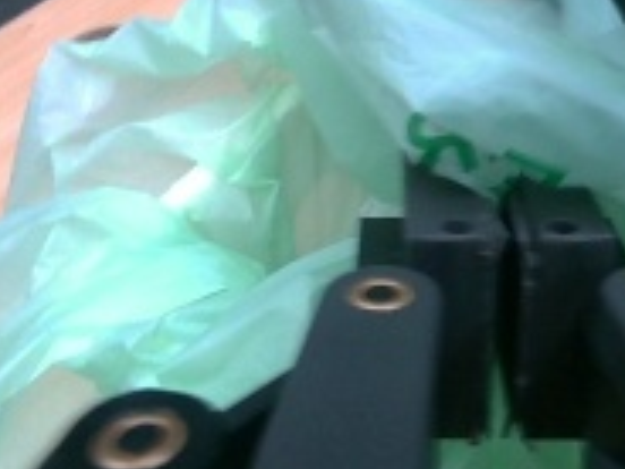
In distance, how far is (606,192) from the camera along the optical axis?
0.090 m

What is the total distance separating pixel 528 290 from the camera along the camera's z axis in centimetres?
8.0

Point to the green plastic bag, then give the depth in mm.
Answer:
(208, 205), 135 mm

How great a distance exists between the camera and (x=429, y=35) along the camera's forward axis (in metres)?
0.088

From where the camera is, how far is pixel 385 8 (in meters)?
0.089

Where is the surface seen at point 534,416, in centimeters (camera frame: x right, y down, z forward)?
(2.6, 2.1, 8.3)

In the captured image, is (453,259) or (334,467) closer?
(334,467)

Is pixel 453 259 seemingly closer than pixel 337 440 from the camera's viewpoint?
No

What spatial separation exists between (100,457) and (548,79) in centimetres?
6.1

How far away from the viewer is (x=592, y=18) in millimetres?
84

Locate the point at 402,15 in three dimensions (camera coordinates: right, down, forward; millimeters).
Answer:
(11, -27, 89)

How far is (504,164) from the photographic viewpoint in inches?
3.54

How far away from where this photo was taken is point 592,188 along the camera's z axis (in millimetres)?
89

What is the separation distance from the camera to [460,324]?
0.082 m
